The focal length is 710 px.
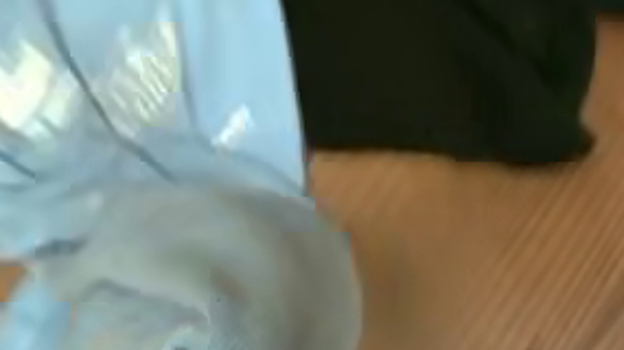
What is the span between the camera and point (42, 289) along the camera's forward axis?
0.43 meters

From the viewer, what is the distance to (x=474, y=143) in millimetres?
415

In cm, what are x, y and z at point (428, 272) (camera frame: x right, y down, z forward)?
(6.6, 5.6, 43.5)

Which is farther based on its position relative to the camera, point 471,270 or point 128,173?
point 471,270

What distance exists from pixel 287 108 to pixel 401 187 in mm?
83

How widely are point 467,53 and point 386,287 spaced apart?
143 mm

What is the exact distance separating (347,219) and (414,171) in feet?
0.16

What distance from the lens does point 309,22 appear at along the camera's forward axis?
423 millimetres

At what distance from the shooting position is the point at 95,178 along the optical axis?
40.8 cm

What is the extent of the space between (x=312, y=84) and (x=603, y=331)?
216mm

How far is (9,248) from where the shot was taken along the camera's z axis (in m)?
0.42

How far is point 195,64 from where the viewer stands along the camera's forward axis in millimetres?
423

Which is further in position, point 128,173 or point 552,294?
point 552,294

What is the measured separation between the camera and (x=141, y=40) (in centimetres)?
42.7

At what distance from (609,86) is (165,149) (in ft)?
0.87

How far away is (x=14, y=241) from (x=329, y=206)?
194 mm

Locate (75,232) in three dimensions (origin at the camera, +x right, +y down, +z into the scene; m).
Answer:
(-0.141, 0.035, 0.409)

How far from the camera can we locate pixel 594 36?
1.399 ft

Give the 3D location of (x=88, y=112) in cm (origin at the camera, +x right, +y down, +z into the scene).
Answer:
(-13.8, -3.8, 42.2)

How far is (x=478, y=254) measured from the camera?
17.21 inches
